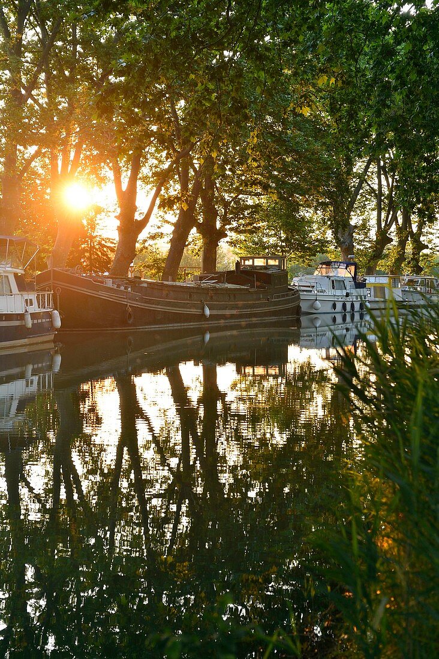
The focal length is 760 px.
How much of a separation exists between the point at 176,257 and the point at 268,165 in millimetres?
7010

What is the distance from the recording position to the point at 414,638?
8.18 feet

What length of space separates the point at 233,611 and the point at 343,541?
4.30 ft

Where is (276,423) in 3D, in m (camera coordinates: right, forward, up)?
(0.75, 10.01, -1.23)

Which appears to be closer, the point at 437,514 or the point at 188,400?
the point at 437,514

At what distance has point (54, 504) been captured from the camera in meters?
6.10

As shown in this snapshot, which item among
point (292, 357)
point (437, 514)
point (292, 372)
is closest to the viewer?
point (437, 514)

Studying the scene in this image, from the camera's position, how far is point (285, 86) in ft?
43.8

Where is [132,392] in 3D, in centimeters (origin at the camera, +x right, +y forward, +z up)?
(-149, 1297, -108)

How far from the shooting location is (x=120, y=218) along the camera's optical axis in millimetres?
32094

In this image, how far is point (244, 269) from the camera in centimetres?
4194

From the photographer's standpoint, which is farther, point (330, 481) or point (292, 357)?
point (292, 357)

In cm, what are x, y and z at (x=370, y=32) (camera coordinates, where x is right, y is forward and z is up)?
(235, 1180, 461)

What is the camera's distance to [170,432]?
940 centimetres

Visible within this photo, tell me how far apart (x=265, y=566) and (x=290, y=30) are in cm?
805

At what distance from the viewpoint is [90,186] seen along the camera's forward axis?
37.3 meters

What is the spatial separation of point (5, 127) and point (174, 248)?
1094 cm

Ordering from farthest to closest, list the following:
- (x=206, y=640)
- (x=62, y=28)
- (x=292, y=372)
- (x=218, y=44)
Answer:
(x=62, y=28) → (x=292, y=372) → (x=218, y=44) → (x=206, y=640)

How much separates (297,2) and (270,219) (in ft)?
116

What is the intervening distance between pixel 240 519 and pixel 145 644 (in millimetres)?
2068

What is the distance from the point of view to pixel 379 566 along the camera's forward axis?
3127mm

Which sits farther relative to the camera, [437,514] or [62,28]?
[62,28]

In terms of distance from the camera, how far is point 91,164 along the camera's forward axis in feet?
101
